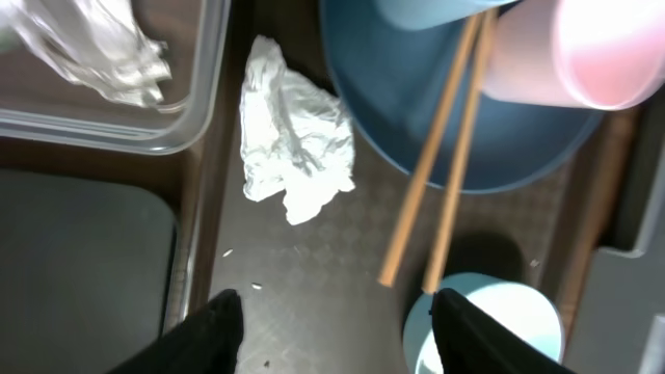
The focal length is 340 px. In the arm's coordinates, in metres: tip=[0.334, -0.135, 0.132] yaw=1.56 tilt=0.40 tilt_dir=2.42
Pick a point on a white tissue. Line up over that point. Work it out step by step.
White tissue: pixel (296, 147)
Going straight down, the gripper lands at: (278, 206)
Error right in the image ≈ 0.008 m
Error up in the image ≈ 0.041 m
Image right, in the arm's axes = (cos(yaw), sin(yaw)) = (cos(1.56), sin(1.56)) = (0.011, 1.000)
Image up, in the arm's axes = (-sin(yaw), cos(yaw)) = (-1.000, 0.011)
Move = error right · image right + error up · image up = 0.008 · (0.011, 1.000) + 0.041 · (-1.000, 0.011) = (-0.041, 0.008) m
Goal = tip + move = (0.334, -0.135) + (-0.041, 0.008) = (0.293, -0.127) m
Length of the move = √((-0.041)² + 0.008²) = 0.042 m
Lined up already (within 0.02 m)? 0.042 ≥ 0.02, so no
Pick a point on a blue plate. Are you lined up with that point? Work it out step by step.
Blue plate: pixel (389, 62)
Going straight down, the gripper lands at: (278, 206)
Error right in the image ≈ 0.074 m
Error up in the image ≈ 0.097 m
Image right, in the arm's axes = (cos(yaw), sin(yaw)) = (cos(1.56), sin(1.56)) = (0.011, 1.000)
Image up, in the arm's axes = (-sin(yaw), cos(yaw)) = (-1.000, 0.011)
Move = error right · image right + error up · image up = 0.074 · (0.011, 1.000) + 0.097 · (-1.000, 0.011) = (-0.096, 0.075) m
Goal = tip + move = (0.334, -0.135) + (-0.096, 0.075) = (0.238, -0.060) m
Length of the move = √((-0.096)² + 0.075²) = 0.122 m
Lined up (within 0.02 m)? 0.122 ≥ 0.02, so no
